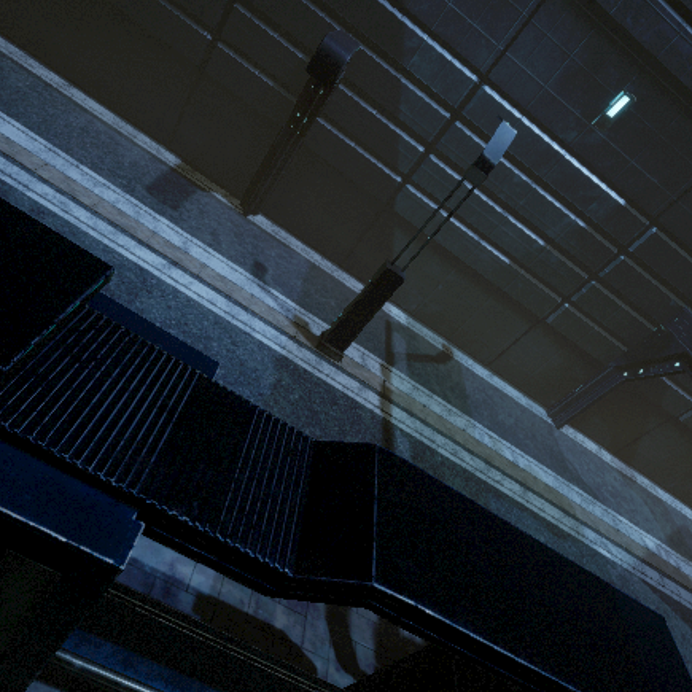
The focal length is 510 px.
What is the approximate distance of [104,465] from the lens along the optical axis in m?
2.42

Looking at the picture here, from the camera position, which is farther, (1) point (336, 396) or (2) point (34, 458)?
(1) point (336, 396)

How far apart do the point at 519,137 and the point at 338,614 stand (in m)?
12.0

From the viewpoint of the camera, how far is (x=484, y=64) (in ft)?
42.9

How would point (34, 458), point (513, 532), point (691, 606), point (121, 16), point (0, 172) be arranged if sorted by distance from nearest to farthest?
point (34, 458) → point (513, 532) → point (0, 172) → point (121, 16) → point (691, 606)

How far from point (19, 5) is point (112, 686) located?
15774 millimetres

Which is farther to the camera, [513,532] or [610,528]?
[610,528]

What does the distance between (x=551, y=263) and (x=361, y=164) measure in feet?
19.9

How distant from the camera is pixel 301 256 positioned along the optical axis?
48.3ft

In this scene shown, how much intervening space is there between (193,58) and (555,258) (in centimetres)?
1108

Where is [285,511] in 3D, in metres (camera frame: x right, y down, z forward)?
(-0.37, 0.99, 2.96)

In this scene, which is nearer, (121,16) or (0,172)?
(0,172)

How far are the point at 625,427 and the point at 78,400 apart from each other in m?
19.4

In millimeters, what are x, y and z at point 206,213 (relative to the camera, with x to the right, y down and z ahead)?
(-3644, -3355, 12974)

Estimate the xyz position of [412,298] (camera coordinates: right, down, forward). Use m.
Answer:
(1.99, -1.44, 16.34)

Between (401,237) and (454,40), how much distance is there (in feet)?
15.9

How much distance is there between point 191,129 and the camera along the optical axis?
14.0 m

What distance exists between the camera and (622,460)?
759 inches

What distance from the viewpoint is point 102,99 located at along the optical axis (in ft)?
45.0

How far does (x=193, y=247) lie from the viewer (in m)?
11.4

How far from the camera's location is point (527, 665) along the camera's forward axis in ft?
9.61

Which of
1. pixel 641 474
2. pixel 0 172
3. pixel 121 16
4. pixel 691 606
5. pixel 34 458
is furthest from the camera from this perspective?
pixel 641 474

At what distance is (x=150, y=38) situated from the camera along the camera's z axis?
12969 millimetres
